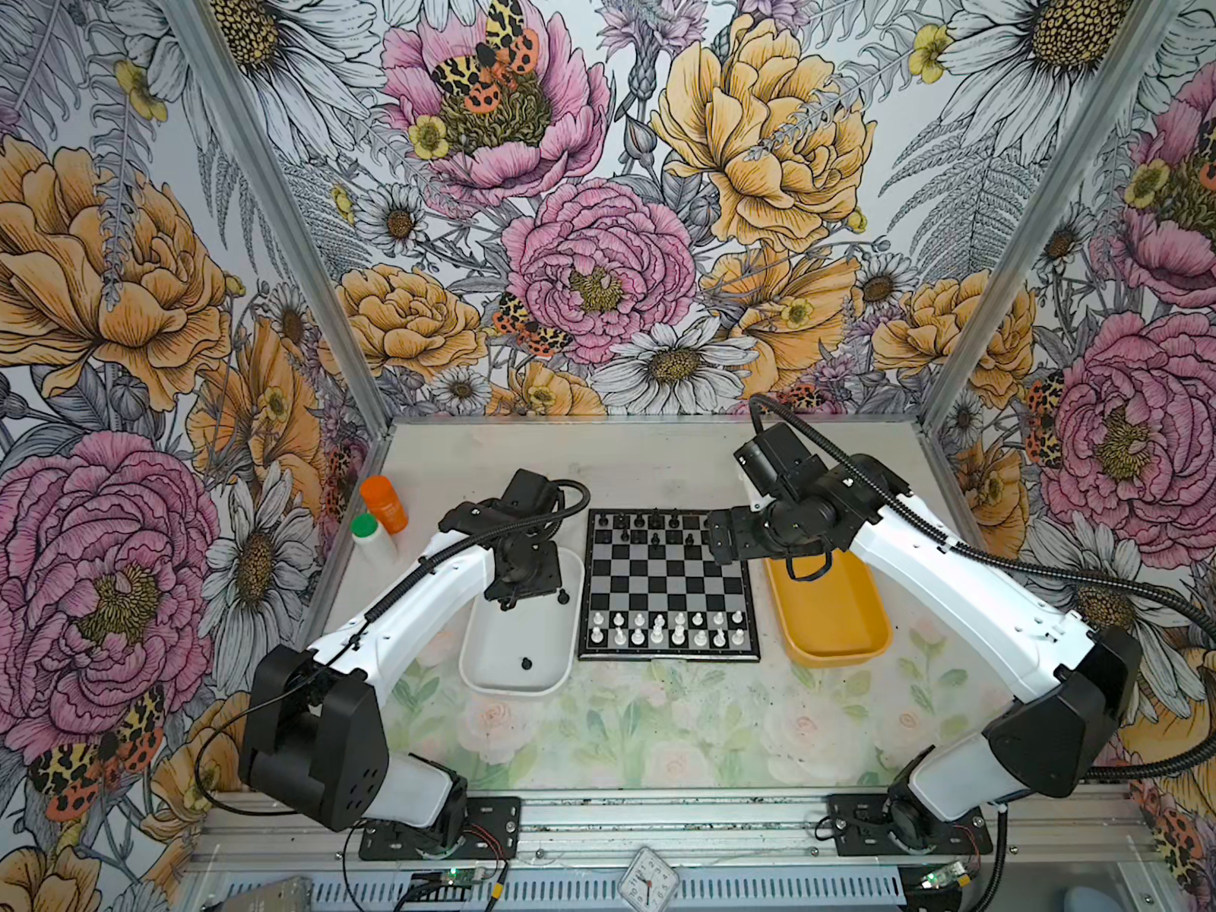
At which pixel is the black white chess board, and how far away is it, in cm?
(655, 584), 97.0 cm
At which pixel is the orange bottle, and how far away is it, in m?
(382, 499), 1.002 m
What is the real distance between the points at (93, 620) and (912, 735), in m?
1.022
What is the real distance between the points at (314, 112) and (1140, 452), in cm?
124.6
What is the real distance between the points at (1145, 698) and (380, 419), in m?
1.388
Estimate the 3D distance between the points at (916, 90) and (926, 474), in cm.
67.8
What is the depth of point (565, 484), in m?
0.769
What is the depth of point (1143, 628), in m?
0.763
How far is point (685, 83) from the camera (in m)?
0.819
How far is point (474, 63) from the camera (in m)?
0.798
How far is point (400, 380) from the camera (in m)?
1.218
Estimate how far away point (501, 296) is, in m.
1.066
